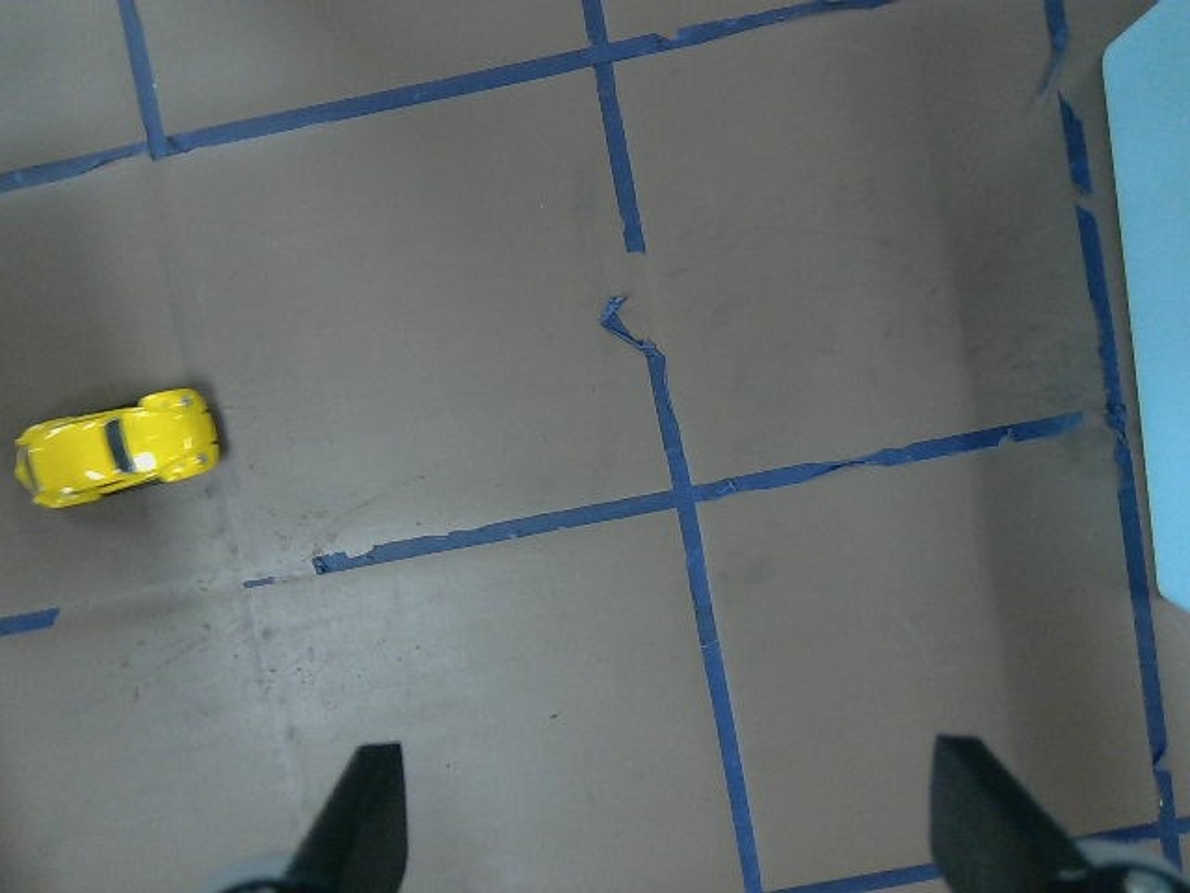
Based on the photo, the length of the yellow beetle car is estimated at 10.6 cm.
For the yellow beetle car, the width is 4.2 cm.
The depth of the yellow beetle car is 44.6 cm.
